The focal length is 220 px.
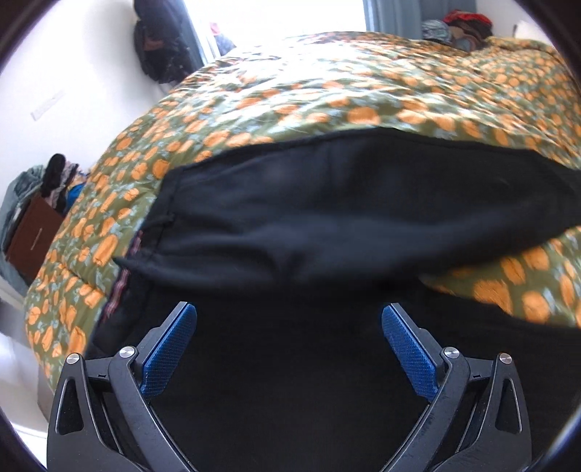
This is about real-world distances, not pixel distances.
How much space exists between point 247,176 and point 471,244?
0.737 feet

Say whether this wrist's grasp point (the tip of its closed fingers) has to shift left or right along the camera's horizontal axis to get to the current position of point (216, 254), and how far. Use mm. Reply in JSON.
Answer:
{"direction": "left", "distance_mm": 54}

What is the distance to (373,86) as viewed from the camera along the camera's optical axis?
0.350 m

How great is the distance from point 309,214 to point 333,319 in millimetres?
88

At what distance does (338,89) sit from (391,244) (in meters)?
0.366

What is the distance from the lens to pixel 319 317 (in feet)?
0.442

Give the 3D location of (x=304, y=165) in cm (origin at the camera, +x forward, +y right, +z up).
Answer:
(23.2, 1.9, 8.1)

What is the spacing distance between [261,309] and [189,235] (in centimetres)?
10.1

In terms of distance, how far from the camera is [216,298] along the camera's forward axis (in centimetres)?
15.4

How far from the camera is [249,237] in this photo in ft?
0.543

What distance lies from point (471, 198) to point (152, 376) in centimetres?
26.8

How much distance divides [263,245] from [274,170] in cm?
11.1

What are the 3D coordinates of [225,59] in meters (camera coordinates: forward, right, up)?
(0.841, -0.317, 0.932)

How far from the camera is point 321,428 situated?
95 millimetres

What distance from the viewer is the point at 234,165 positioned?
26.1cm

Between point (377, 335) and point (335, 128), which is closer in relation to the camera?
point (377, 335)

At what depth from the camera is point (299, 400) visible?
0.355 ft

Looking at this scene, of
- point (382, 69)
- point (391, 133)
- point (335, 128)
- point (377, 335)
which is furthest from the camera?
point (382, 69)

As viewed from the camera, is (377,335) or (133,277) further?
(133,277)

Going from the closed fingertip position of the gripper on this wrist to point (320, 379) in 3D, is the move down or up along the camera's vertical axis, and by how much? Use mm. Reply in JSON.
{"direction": "down", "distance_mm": 48}

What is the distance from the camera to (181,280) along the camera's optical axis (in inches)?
6.17

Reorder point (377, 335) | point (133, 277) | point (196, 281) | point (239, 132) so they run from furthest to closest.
point (239, 132) > point (133, 277) > point (196, 281) > point (377, 335)

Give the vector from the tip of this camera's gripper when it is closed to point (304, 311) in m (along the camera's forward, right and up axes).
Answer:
(0.008, 0.012, -0.011)

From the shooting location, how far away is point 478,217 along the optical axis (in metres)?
0.136

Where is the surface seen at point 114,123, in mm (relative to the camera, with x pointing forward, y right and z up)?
(1300, -1494, 1004)

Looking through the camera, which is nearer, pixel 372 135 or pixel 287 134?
pixel 372 135

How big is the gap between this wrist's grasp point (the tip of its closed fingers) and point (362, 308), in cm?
4.9
